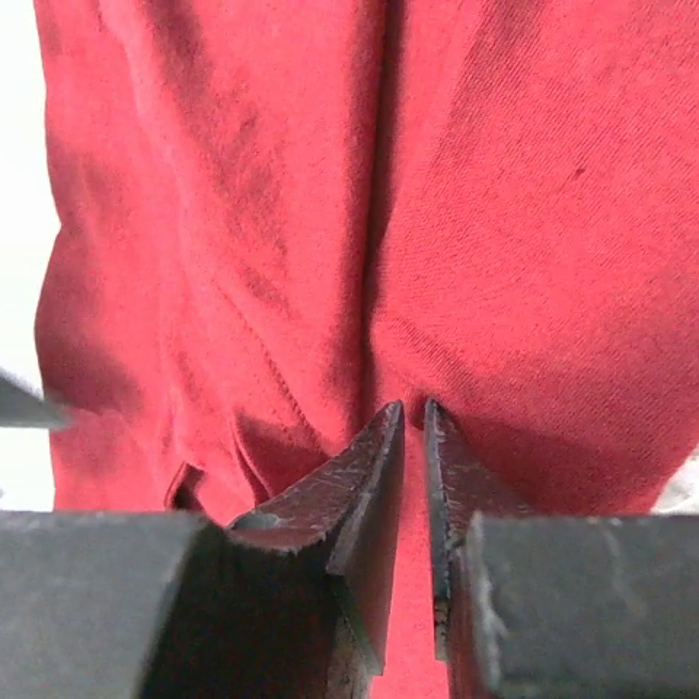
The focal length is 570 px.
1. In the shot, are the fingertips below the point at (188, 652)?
no
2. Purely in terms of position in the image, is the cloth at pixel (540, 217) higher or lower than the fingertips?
higher
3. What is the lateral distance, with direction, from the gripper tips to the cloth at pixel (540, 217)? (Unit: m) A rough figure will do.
0.03 right
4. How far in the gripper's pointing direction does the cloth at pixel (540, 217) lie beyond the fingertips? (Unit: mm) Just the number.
15
